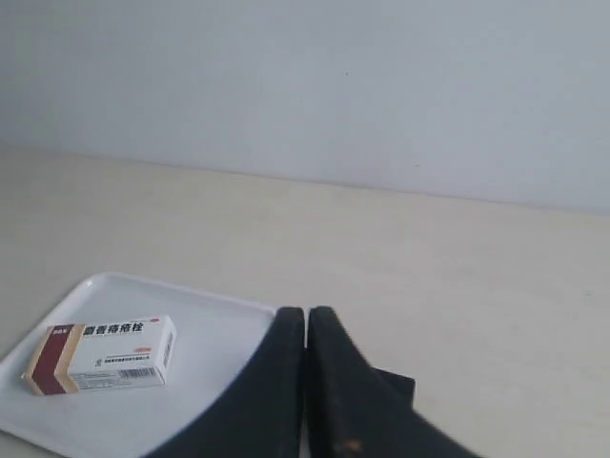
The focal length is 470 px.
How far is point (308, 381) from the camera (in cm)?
10.4
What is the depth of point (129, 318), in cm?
51.8
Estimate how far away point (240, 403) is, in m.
0.07
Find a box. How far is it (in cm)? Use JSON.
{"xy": [77, 358], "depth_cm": 44.0}
